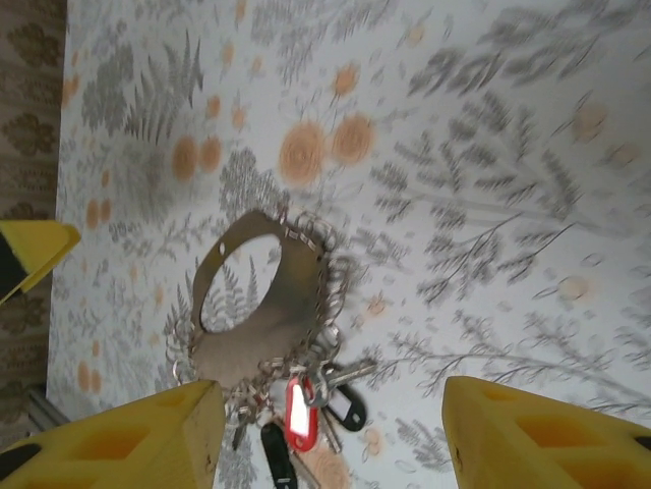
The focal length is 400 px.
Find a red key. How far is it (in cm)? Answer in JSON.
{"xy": [301, 418], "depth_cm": 24.7}
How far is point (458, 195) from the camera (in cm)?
19.4
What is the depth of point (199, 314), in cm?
33.3
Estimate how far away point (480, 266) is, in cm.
18.6
